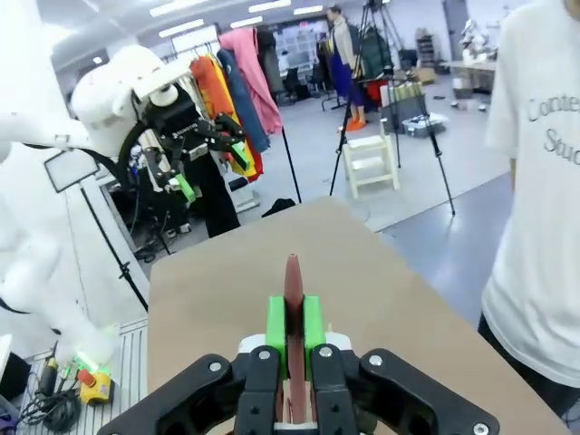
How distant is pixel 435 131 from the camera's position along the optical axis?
3886mm

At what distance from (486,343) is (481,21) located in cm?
712.9

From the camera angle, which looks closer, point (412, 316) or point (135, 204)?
point (412, 316)

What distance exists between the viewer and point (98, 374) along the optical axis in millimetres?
711

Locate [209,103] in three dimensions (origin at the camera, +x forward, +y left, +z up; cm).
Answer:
(176.3, 46.2, 69.7)

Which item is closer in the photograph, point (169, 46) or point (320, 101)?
point (169, 46)

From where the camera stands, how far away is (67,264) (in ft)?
4.780

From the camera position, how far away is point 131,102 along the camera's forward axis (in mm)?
425

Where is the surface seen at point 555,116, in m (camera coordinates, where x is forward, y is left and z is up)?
(0.335, -0.370, 0.152)

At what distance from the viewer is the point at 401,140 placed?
153.20 inches

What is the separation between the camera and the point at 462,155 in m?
3.151

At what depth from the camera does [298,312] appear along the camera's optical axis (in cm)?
13.7

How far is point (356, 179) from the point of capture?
3067 mm

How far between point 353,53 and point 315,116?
1.806 meters

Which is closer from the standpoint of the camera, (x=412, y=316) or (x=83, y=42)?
(x=412, y=316)

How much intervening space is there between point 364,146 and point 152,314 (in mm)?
2439

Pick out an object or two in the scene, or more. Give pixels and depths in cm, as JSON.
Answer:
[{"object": "dark reddish-brown pen", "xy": [293, 289], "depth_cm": 14.1}]

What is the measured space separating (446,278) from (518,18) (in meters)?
1.751
